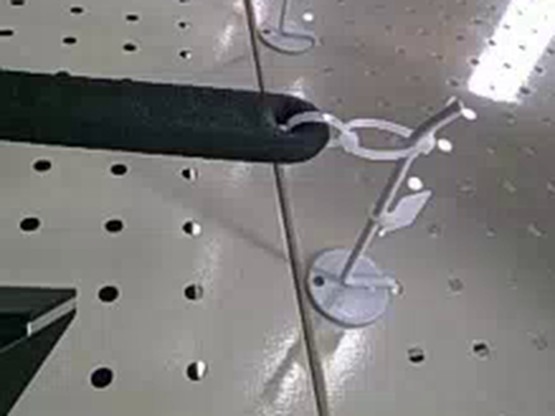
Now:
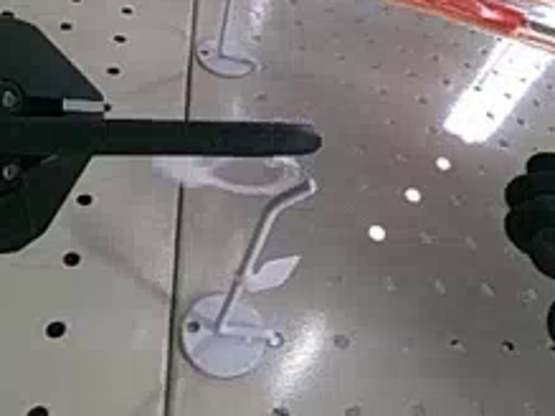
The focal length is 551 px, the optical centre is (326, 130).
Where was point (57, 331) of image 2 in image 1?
[193, 293]
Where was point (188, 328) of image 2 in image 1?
[314, 283]
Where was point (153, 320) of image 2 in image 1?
[278, 278]
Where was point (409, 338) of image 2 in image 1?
[516, 278]
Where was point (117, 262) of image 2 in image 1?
[233, 228]
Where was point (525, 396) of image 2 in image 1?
out of view
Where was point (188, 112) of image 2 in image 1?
[263, 89]
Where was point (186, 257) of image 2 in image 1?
[294, 219]
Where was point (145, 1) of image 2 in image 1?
out of view
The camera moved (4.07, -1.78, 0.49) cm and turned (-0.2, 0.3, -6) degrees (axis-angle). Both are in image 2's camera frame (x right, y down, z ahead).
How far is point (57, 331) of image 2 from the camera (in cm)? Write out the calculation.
Same point in image 1: (193, 293)
Lens distortion: small
Without the rotation = (193, 293) rotated by (0.2, -0.3, 6) degrees = (174, 276)
Shift in x = 174 - 57 = 117 px
Pixels from centre = 174 - 326 = -152 px
Depth = (focal length * move right - pixels from centre * move ahead) / shift = (551 * 4.07 - (-152) * 0.49) / 117 = (2242.57 - (-74.48)) / 117 = 2317.05 / 117 = 19.8 cm
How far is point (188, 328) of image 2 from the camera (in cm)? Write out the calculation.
Same point in image 1: (314, 283)
Lens distortion: small
Without the rotation = (314, 283) rotated by (0.2, -0.3, 6) degrees = (295, 279)
Shift in x = 295 - 188 = 107 px
Pixels from centre = 295 - 326 = -31 px
Depth = (focal length * move right - pixels from centre * move ahead) / shift = (551 * 4.07 - (-31) * 0.49) / 107 = (2242.57 - (-15.19)) / 107 = 2257.76 / 107 = 21.1 cm
